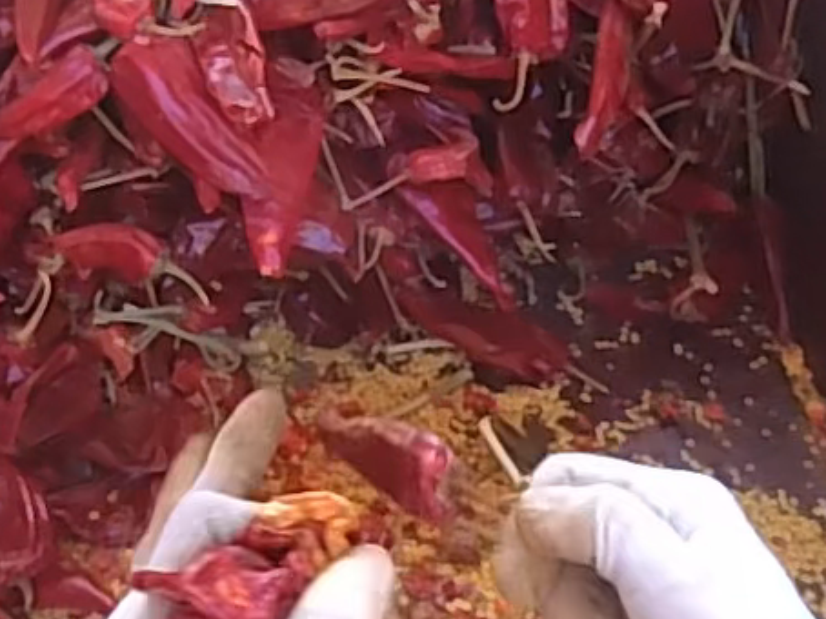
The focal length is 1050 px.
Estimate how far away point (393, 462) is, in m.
0.367
